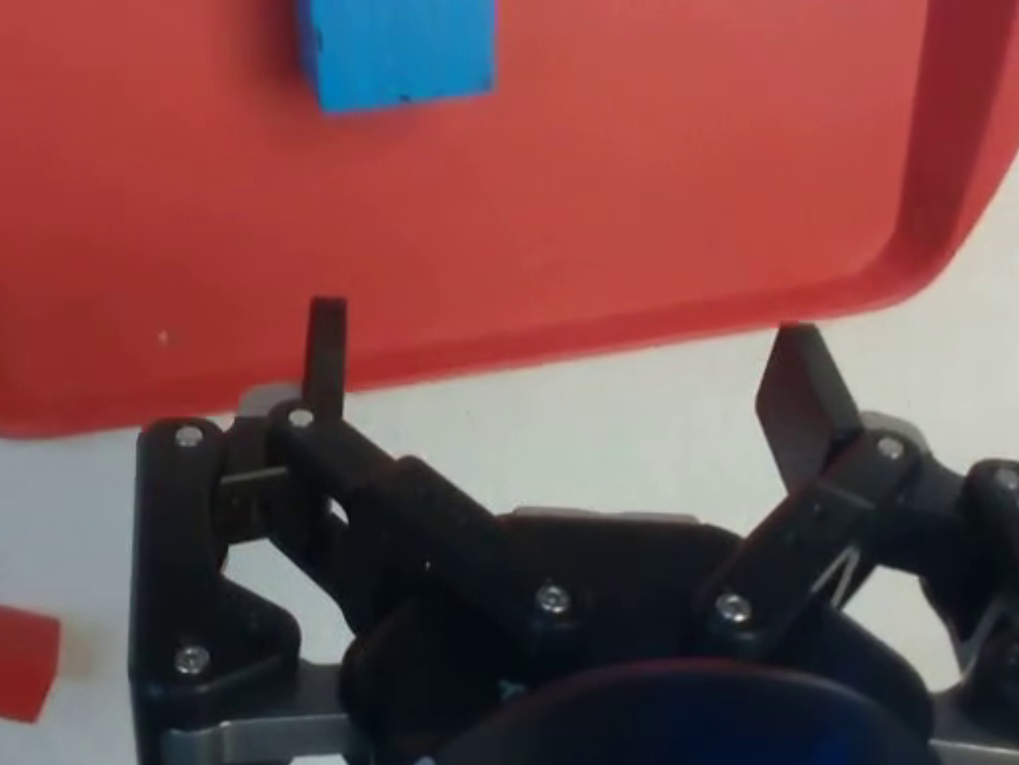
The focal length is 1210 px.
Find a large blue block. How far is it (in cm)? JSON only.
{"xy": [375, 55], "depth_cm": 32.8}
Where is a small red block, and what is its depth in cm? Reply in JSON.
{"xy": [11, 669], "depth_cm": 44.2}
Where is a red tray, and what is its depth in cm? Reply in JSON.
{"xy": [87, 205], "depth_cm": 38.4}
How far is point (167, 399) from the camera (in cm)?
42.1
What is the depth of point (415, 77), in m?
0.33
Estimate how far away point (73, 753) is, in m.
0.50
